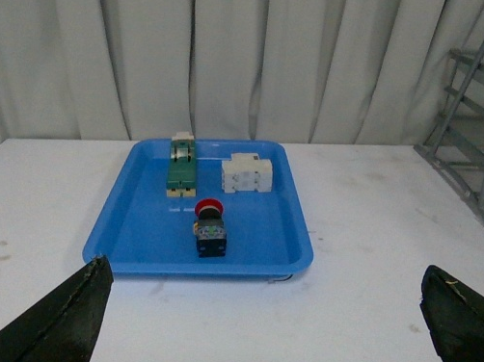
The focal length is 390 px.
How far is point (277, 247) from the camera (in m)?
0.495
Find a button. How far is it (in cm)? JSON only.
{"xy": [211, 229], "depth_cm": 47.9}
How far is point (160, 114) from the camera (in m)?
0.695
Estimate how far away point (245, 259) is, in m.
0.476
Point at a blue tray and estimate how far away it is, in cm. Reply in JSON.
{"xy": [129, 234], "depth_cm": 51.4}
